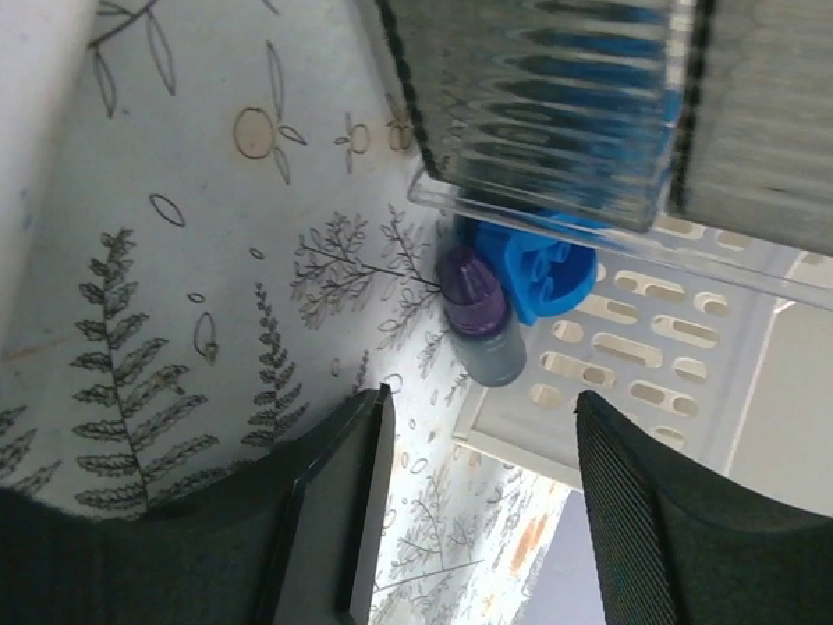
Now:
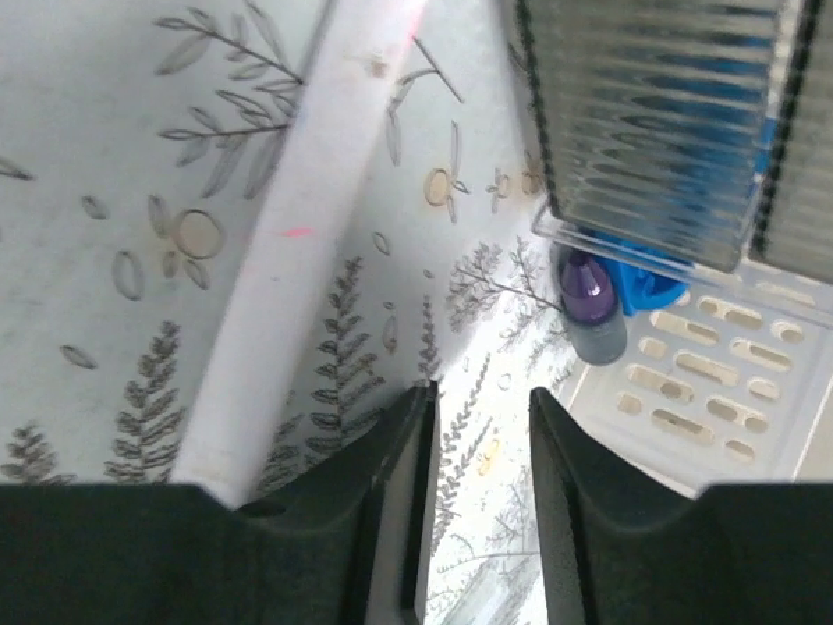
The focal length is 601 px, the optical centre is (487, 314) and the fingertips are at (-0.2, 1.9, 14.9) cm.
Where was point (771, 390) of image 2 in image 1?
[698, 368]
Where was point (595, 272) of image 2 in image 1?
[479, 273]
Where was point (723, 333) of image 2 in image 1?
[644, 310]
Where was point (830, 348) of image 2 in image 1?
[758, 320]
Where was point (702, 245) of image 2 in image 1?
[613, 203]
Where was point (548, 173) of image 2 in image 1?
[415, 119]
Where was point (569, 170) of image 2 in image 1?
[445, 116]
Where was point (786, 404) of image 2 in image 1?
[715, 383]
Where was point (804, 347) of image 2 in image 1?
[730, 320]
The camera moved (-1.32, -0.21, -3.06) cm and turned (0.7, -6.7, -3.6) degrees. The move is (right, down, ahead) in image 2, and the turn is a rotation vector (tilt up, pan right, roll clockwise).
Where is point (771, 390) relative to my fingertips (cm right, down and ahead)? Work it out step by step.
In image 1: (698, 368)
Lens distortion: small
Without the rotation = (698, 368) rotated by (-0.7, 6.7, 3.6) degrees = (777, 394)
Parallax in x = 777 − 771 = 6 px, too small to triangulate
Estimated depth ≈ 22.1 cm
Right of the camera = (x − centre x) × depth ÷ focal length = (771 − 487) × 22.1 ÷ 601 = 10.4 cm
Down from the camera = (y − centre y) × depth ÷ focal length = (390 − 314) × 22.1 ÷ 601 = 2.8 cm
From the fingertips = (right, down, depth) − fingertips = (10.4, 2.8, 22.1) − (-0.2, 1.9, 14.9) = (10.6, 0.9, 7.2) cm
If I closed now, would that point be between the fingertips? no
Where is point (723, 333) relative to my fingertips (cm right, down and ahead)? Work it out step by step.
In image 1: (644, 310)
Lens distortion: small
Without the rotation = (644, 310) rotated by (-0.7, 6.7, 3.6) degrees = (721, 330)
Parallax in y = 330 − 333 = -3 px, too small to triangulate
Estimated depth ≈ 23.3 cm
Right of the camera = (x − centre x) × depth ÷ focal length = (723 − 487) × 23.3 ÷ 601 = 9.1 cm
Down from the camera = (y − centre y) × depth ÷ focal length = (333 − 314) × 23.3 ÷ 601 = 0.7 cm
From the fingertips = (right, down, depth) − fingertips = (9.1, 0.7, 23.3) − (-0.2, 1.9, 14.9) = (9.3, -1.2, 8.4) cm
If I closed now, would that point be between the fingertips? no
